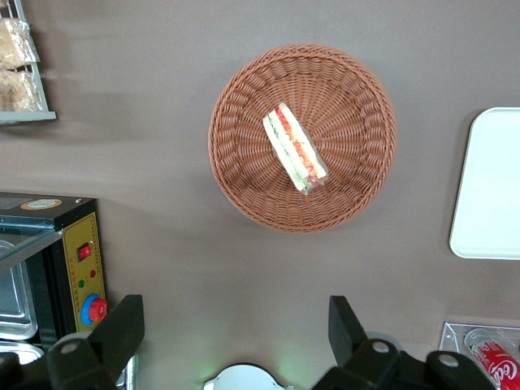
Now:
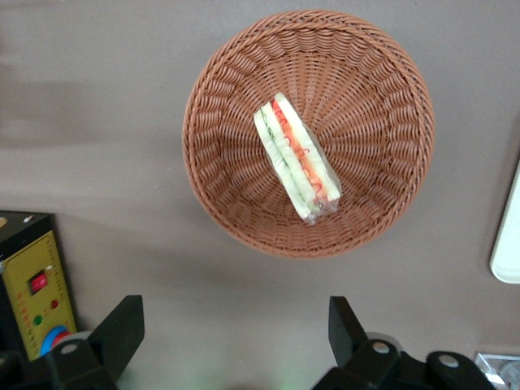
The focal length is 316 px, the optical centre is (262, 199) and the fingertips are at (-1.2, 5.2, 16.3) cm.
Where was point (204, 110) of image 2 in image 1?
[225, 114]
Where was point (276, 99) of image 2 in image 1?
[280, 107]
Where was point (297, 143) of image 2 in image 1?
[295, 138]
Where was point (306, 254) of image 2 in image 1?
[302, 229]
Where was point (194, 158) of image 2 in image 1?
[217, 151]
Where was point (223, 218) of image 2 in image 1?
[237, 199]
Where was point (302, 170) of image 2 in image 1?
[299, 157]
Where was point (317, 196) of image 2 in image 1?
[309, 174]
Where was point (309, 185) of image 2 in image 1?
[304, 167]
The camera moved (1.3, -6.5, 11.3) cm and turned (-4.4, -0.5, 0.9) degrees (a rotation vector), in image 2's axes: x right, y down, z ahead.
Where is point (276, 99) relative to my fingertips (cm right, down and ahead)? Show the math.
In image 1: (280, 107)
Lens distortion: small
Without the rotation = (280, 107) rotated by (4.4, 0.5, -0.9) degrees = (282, 80)
Disparity in y = 80 − 99 = -19 px
Pixels from centre = 80 − 199 = -119 px
Depth = (focal length × move down − pixels from centre × move ahead) ÷ disparity = (316 × (-6.5) − (-119) × 11.3) ÷ (-19) = (-2054 − (-1344.7)) ÷ (-19) = -709.3 ÷ (-19) = 37.3 cm
Right of the camera = (x − centre x) × depth ÷ focal length = (276 − 262) × 37.3 ÷ 316 = 1.7 cm
Down from the camera = (y − centre y) × depth ÷ focal length = (99 − 199) × 37.3 ÷ 316 = -11.8 cm
Offset = (right, down, depth) − fingertips = (1.7, -11.8, 37.3) − (-1.2, 5.2, 16.3) = (2.9, -17.0, 21.0) cm
Between the fingers? no
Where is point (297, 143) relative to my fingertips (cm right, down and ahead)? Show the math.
In image 1: (295, 138)
Lens distortion: small
Without the rotation = (295, 138) rotated by (4.4, 0.5, -0.9) degrees = (297, 112)
Disparity in y = 112 − 143 = -31 px
Pixels from centre = 112 − 199 = -87 px
Depth = (focal length × move down − pixels from centre × move ahead) ÷ disparity = (316 × (-6.5) − (-87) × 11.3) ÷ (-31) = (-2054 − (-983.1)) ÷ (-31) = -1070.9 ÷ (-31) = 34.5 cm
Right of the camera = (x − centre x) × depth ÷ focal length = (297 − 262) × 34.5 ÷ 316 = 3.8 cm
Down from the camera = (y − centre y) × depth ÷ focal length = (143 − 199) × 34.5 ÷ 316 = -6.1 cm
Offset = (right, down, depth) − fingertips = (3.8, -6.1, 34.5) − (-1.2, 5.2, 16.3) = (5.0, -11.3, 18.2) cm
Between the fingers? no
